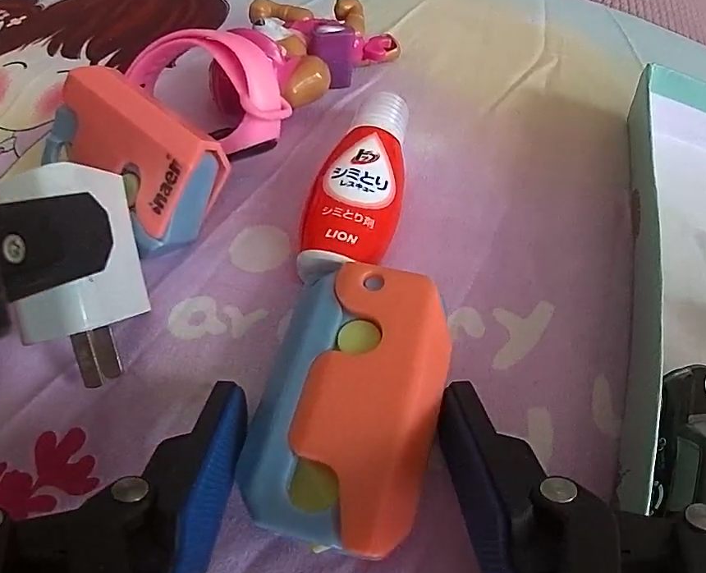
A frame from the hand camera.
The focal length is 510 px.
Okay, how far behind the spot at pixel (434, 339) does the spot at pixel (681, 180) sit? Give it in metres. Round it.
0.05
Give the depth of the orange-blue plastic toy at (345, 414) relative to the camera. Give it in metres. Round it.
0.10
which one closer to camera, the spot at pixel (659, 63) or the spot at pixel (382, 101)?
spot at pixel (382, 101)
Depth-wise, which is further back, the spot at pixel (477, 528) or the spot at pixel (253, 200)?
spot at pixel (253, 200)
